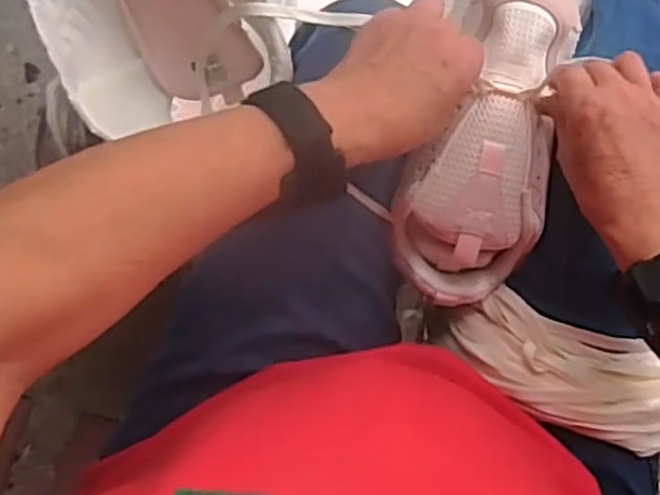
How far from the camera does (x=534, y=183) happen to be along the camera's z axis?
0.485m

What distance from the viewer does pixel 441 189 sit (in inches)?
19.02

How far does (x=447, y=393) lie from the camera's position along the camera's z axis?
1.547 feet

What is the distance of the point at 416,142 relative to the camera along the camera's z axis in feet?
1.374

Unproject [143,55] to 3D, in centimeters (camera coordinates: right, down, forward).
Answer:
(-13.2, -14.3, 57.6)

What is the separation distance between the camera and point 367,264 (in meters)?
0.514

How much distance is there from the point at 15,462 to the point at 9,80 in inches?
18.14

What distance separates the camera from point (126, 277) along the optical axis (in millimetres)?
351

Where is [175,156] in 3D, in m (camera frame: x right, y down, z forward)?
(-0.065, -0.043, 0.355)

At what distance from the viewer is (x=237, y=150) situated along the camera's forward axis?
364 millimetres

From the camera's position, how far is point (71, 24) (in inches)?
21.82

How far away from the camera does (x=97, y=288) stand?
34.4 cm

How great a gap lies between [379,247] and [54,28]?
0.266 m

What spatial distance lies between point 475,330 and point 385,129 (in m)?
0.192

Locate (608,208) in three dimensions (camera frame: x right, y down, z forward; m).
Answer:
(0.158, -0.021, 0.413)

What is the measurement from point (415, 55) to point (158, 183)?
0.500 ft
